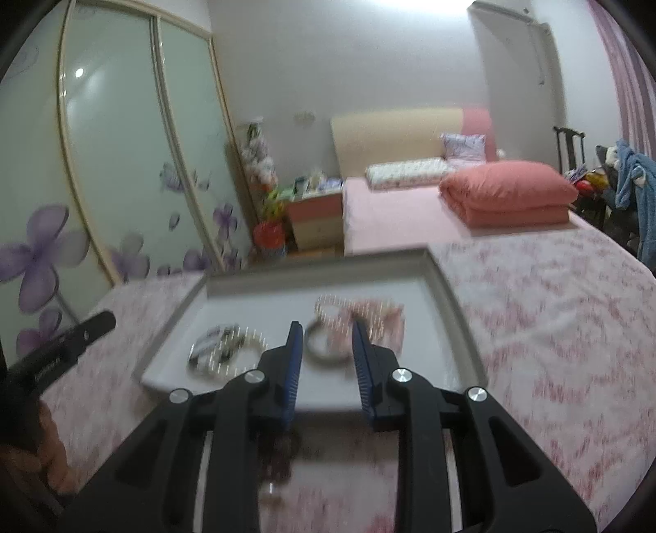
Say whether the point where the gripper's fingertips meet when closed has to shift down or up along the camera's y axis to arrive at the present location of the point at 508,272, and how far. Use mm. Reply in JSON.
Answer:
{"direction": "up", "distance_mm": 31}

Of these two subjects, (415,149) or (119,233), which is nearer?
(119,233)

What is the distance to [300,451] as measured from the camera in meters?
0.15

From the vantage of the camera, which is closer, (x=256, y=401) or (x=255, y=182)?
(x=256, y=401)

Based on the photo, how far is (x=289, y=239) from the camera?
2213mm

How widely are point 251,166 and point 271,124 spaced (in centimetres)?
43.3

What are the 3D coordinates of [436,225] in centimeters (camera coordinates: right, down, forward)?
(51.9, -19.8, 110.6)

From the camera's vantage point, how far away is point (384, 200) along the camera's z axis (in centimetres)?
151.6

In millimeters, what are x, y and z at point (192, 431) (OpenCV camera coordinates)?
(-40, 49, 56)

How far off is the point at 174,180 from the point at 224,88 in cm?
120.6

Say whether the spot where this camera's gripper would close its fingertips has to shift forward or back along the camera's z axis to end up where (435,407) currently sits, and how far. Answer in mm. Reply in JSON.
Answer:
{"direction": "back", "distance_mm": 68}

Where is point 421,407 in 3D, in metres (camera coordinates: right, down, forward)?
(0.028, 0.041, 0.061)

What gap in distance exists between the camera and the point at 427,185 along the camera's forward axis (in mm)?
1624

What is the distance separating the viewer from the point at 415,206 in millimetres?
1338

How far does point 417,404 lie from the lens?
0.206 ft

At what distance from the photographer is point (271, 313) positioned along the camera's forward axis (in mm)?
301

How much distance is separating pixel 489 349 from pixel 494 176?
3.598 ft

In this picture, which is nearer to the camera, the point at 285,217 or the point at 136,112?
the point at 136,112

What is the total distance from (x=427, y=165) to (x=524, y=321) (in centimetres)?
182.6

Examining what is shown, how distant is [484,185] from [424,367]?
105.6cm

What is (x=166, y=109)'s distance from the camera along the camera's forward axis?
109.0 centimetres

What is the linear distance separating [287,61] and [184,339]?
2.31 m

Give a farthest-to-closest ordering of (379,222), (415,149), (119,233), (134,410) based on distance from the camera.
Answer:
(415,149)
(379,222)
(119,233)
(134,410)

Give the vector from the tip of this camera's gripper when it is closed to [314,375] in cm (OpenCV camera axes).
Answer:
(-1.2, 6.0, 8.1)

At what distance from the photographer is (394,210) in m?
1.34

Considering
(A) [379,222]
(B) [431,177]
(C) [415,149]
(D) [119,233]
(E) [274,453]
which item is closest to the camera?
(E) [274,453]

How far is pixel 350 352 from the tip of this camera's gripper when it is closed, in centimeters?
9.1
